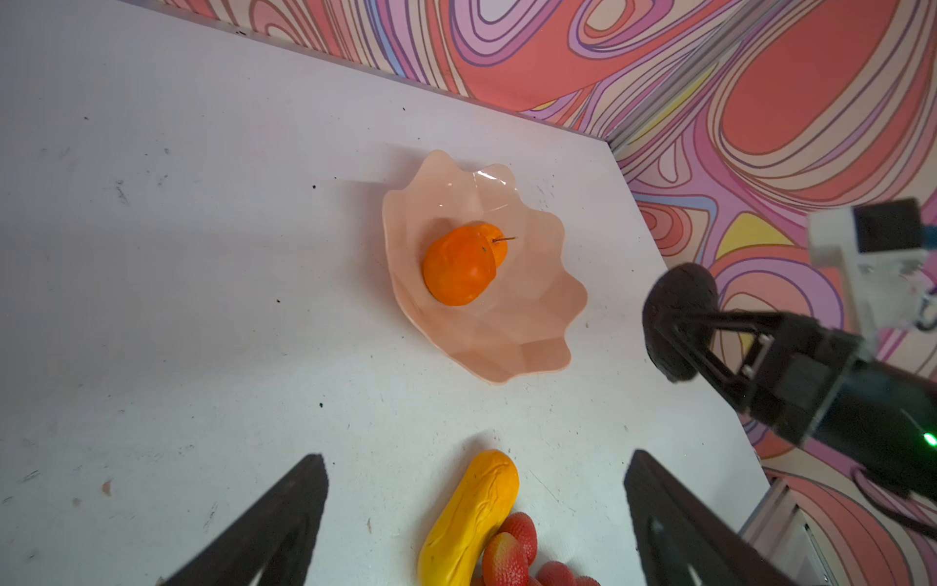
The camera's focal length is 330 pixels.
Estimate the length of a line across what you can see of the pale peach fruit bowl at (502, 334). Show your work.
True size ≈ 24.2 cm
Edges: (403, 189), (570, 356)
Size in the image = √((570 - 403)² + (356 - 189)²) = 236 px
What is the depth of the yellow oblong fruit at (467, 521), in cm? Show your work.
True size ≈ 4.4 cm
Edges: (444, 509), (493, 536)
Size in the image = √((493 - 444)² + (536 - 509)²) = 56 px
Depth = focal length × true size / size in the image = 330 × 4.4 / 56 = 25.9 cm
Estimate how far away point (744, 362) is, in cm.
22.8
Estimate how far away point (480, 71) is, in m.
0.557
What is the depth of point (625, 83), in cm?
68.2
